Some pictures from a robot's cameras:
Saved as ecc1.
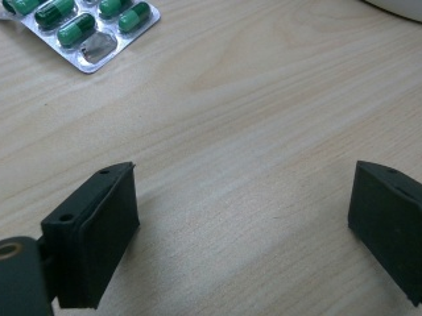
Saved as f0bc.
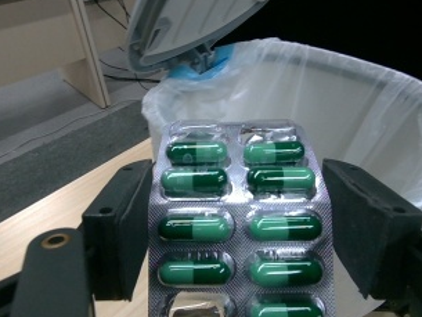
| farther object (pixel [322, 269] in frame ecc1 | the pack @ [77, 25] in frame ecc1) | The pack @ [77, 25] in frame ecc1 |
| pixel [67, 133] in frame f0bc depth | 165.0 centimeters |
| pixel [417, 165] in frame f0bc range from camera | 22.7 centimeters |
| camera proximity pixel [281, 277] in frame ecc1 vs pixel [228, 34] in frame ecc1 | Pixel [281, 277] in frame ecc1 |
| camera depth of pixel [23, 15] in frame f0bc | 131.9 centimeters |
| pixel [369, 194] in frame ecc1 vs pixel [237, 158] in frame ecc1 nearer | Pixel [369, 194] in frame ecc1 |
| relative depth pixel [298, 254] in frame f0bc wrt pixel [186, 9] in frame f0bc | -11.9 centimeters |
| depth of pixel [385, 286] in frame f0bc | 7.0 centimeters |
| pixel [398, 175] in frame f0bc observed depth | 25.5 centimeters |
